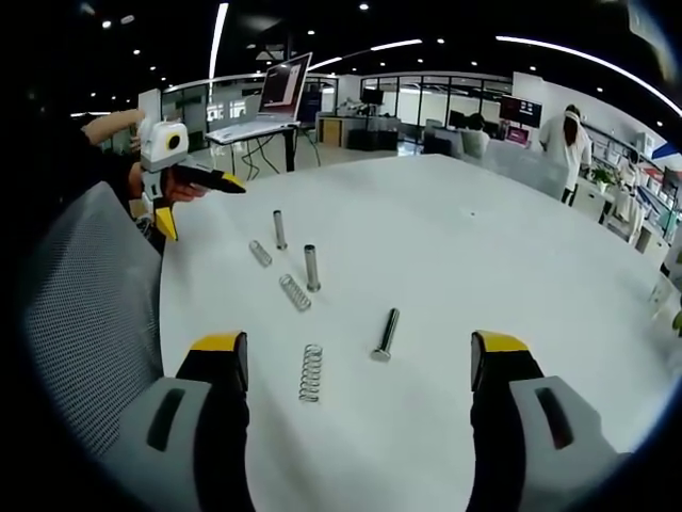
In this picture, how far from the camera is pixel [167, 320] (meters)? 0.21 m.
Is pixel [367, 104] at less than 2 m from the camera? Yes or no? No.
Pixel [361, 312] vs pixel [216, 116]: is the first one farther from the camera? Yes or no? No.
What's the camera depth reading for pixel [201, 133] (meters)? 4.25 m.
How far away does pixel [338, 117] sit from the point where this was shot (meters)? 4.20 m.
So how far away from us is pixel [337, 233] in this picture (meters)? 0.42 m.
